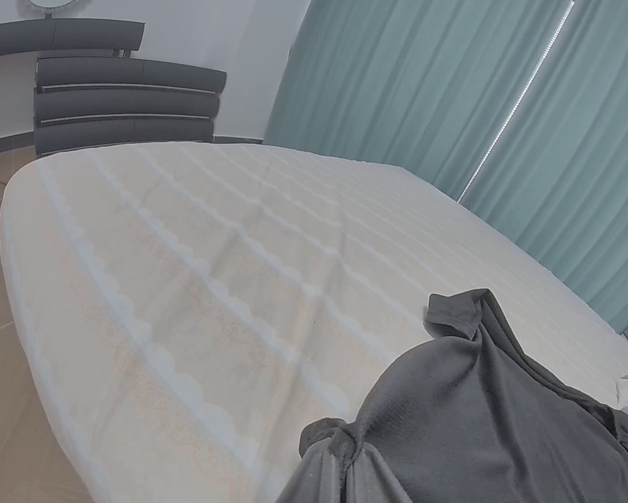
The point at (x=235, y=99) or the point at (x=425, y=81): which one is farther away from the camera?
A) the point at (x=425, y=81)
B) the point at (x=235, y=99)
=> B
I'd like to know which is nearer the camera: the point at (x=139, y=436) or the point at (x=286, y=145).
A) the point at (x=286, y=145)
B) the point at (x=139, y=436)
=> B
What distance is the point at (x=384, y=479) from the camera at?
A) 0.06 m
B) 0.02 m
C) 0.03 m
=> A
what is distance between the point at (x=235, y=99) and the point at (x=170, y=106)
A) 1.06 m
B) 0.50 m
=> B
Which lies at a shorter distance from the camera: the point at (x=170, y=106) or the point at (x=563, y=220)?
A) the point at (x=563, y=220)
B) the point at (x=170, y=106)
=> A
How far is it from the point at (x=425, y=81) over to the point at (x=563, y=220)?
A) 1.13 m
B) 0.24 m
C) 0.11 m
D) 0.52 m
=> A
